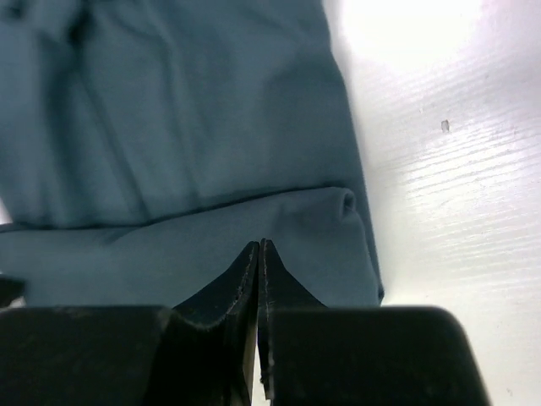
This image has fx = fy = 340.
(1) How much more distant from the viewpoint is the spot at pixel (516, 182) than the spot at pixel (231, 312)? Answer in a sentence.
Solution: The depth of the spot at pixel (516, 182) exceeds that of the spot at pixel (231, 312) by 8.7 cm.
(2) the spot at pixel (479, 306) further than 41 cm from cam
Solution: No
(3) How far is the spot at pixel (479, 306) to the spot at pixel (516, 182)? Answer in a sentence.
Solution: The direct distance between the spot at pixel (479, 306) and the spot at pixel (516, 182) works out to 7.5 cm.
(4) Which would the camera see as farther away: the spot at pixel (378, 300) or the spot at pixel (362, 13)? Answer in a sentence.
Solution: When the spot at pixel (378, 300) and the spot at pixel (362, 13) are compared by camera distance, the farther is the spot at pixel (378, 300).
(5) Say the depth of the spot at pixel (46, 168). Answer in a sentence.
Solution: The distance between the lens and the spot at pixel (46, 168) is 20.3 cm.
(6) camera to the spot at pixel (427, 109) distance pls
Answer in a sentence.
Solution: The camera sees the spot at pixel (427, 109) at a depth of 15.6 cm.
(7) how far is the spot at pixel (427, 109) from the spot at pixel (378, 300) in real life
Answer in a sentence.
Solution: The spot at pixel (378, 300) and the spot at pixel (427, 109) sit about 10.2 cm from each other.
